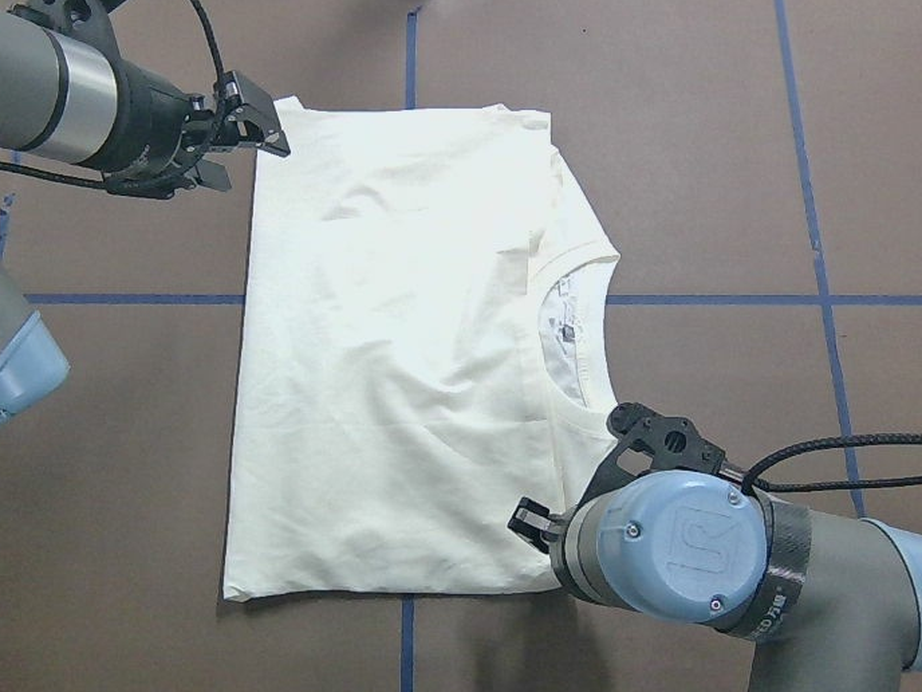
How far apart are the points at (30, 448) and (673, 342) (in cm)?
59.8
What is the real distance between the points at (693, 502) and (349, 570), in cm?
39.3
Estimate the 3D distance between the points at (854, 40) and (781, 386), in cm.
42.8
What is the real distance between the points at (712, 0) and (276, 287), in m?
0.58
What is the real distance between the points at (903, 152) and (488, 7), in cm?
46.4
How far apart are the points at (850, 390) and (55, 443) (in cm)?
72.7
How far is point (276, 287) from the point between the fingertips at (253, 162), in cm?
14.6
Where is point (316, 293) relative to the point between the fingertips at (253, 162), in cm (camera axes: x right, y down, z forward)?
3.7, 9.2, 11.3
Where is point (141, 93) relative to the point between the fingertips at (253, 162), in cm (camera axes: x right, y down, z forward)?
-4.3, -0.4, -15.5
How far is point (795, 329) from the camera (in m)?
0.89
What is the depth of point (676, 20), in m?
1.02
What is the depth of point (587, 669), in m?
0.78
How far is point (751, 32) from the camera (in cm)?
102.1
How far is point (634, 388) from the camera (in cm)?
86.4
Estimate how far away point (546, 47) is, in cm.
100.9
